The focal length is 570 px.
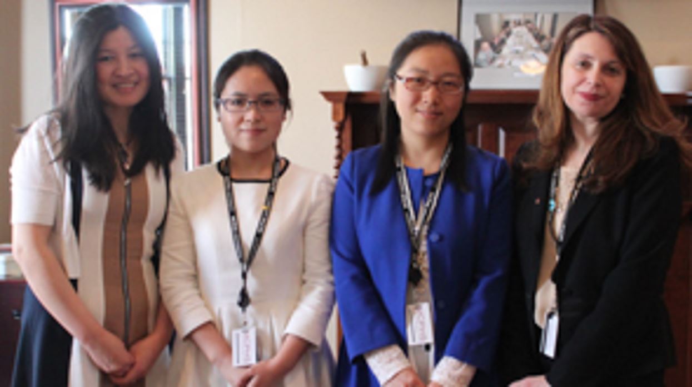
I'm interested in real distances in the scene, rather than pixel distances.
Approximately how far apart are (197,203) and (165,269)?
204 mm

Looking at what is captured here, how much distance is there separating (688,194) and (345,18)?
2110 millimetres

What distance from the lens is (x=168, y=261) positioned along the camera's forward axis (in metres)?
1.61

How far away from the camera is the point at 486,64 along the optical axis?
3.39 metres

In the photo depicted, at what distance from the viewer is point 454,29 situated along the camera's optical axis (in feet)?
11.2

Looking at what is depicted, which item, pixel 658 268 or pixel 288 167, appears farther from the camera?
pixel 288 167

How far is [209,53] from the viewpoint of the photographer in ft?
11.9

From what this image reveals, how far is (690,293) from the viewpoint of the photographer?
275 cm

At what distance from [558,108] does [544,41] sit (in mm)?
2009

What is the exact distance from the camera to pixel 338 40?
139 inches

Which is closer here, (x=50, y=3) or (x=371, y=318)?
(x=371, y=318)

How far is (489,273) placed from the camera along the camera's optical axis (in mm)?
1498

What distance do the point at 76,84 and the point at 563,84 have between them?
128cm

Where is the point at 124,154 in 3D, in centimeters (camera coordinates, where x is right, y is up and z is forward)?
(-63, 11, 163)

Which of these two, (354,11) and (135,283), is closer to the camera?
(135,283)

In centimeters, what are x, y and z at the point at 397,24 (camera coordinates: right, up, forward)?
(31, 102, 347)

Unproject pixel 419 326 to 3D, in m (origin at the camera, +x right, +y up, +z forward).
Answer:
(0.19, -0.34, 1.46)

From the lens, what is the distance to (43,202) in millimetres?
1465

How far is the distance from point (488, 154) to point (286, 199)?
0.58 m

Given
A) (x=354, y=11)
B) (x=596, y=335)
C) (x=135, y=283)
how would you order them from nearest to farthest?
(x=596, y=335) → (x=135, y=283) → (x=354, y=11)

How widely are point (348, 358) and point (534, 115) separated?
867 mm

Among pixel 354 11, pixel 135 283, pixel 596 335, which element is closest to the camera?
pixel 596 335

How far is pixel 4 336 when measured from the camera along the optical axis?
9.37 feet
